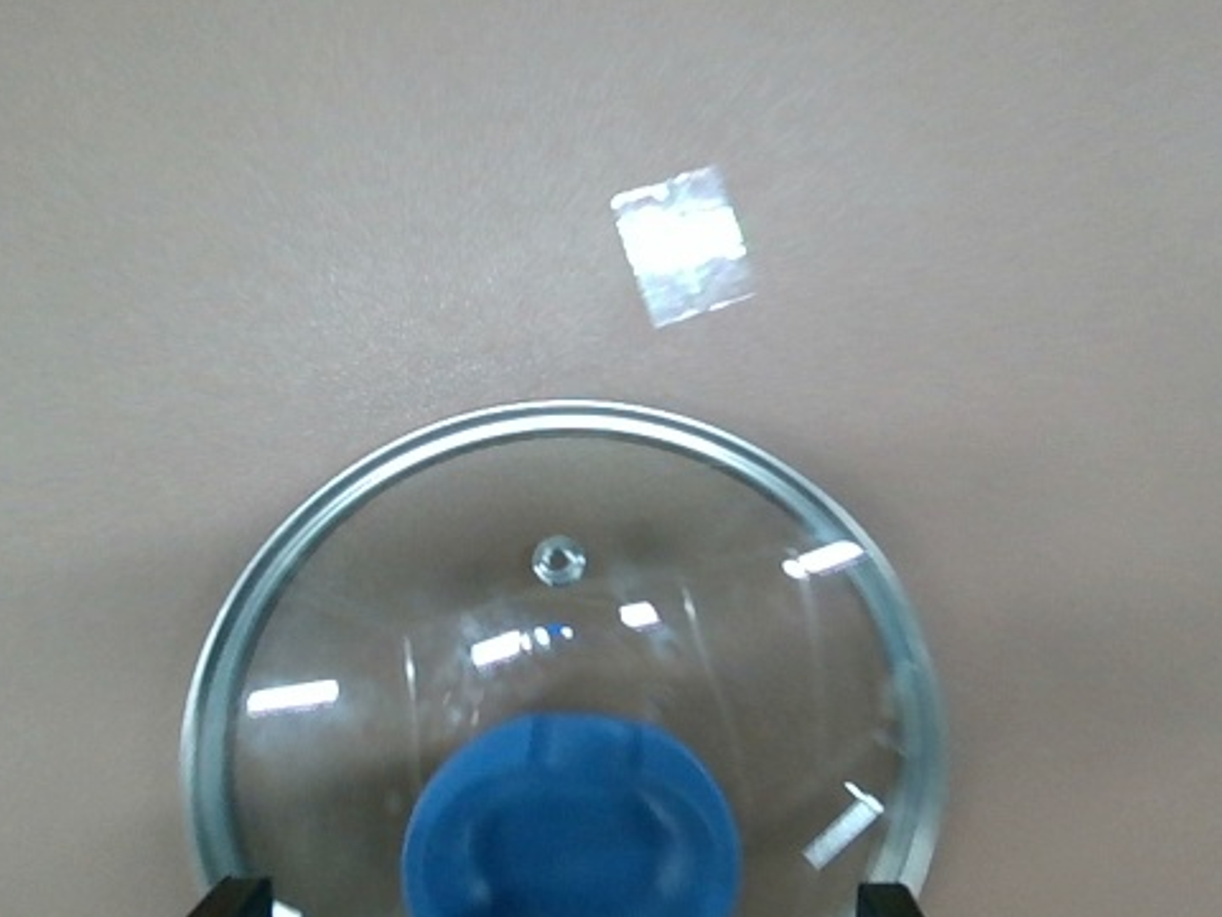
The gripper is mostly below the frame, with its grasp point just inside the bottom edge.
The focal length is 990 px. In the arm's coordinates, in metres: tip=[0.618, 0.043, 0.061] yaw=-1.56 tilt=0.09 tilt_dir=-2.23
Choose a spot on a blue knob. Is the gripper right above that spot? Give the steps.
Blue knob: at (574, 862)
Going straight down, the gripper lands at: (568, 834)
Error right in the image ≈ 0.001 m
Error up in the image ≈ -0.005 m
Image right, in the arm's axes = (cos(yaw), sin(yaw)) = (cos(-1.56), sin(-1.56)) = (0.011, -1.000)
Image up, in the arm's axes = (-sin(yaw), cos(yaw)) = (1.000, 0.011)
Move = error right × image right + error up × image up = 0.001 × (0.011, -1.000) + (-0.005) × (1.000, 0.011) = (-0.005, -0.001) m
Goal = tip + move = (0.618, 0.043) + (-0.005, -0.001) = (0.613, 0.042) m
Distance to move = √((-0.005)² + (-0.001)²) = 0.005 m
Lined up (within 0.02 m)? 0.005 < 0.02, so yes
